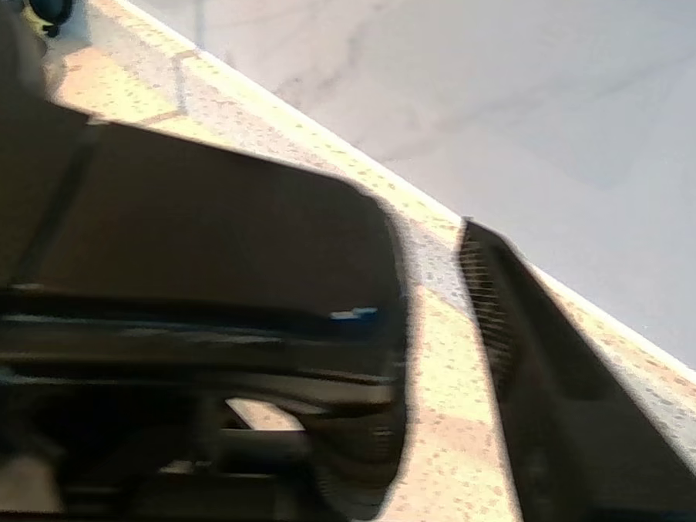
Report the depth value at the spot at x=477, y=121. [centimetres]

23.6 centimetres, roughly.

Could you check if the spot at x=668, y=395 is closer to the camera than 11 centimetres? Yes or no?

no

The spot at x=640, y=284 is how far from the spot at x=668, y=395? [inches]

The distance is about 2.1 inches.

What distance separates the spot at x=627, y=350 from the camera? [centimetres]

Roughly 23.8 centimetres from the viewpoint.

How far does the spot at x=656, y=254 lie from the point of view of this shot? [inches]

I'd say 8.5 inches.

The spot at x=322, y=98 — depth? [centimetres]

It's about 28.8 centimetres away.

